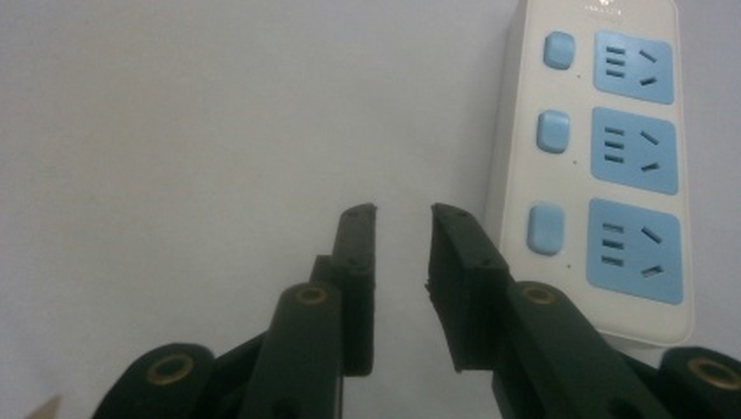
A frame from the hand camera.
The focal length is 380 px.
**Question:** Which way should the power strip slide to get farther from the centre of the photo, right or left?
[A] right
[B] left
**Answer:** A

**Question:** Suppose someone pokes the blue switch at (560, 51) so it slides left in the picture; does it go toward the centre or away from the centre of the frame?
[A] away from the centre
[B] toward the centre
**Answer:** B

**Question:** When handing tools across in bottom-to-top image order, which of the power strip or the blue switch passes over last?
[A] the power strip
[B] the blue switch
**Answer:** B

